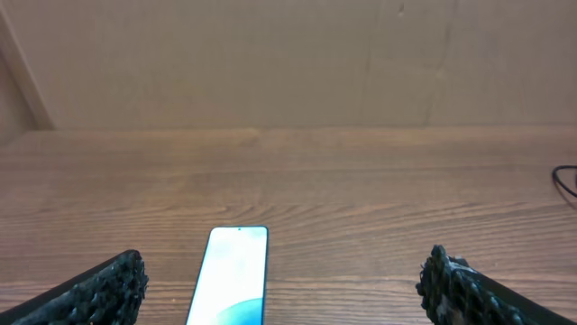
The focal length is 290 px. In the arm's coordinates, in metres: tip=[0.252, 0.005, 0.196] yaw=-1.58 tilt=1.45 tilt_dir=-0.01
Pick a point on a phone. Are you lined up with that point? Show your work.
Phone: at (227, 303)
Going straight down, the gripper lands: below the image
Offset right in the image ≈ -0.060 m
Offset up in the image ≈ 0.110 m
Image right, in the arm's axes = (cos(yaw), sin(yaw)) = (cos(-1.58), sin(-1.58)) = (-0.009, -1.000)
Image up, in the arm's axes = (-sin(yaw), cos(yaw)) = (1.000, -0.009)
Move = offset right × image right + offset up × image up = -0.060 × (-0.009, -1.000) + 0.110 × (1.000, -0.009) = (0.111, 0.059) m
Target = tip + move = (0.252, 0.005) + (0.111, 0.059) = (0.363, 0.064) m
Distance to move = √(0.111² + 0.059²) = 0.126 m
Lined up (within 0.02 m)? 0.126 ≥ 0.02, so no
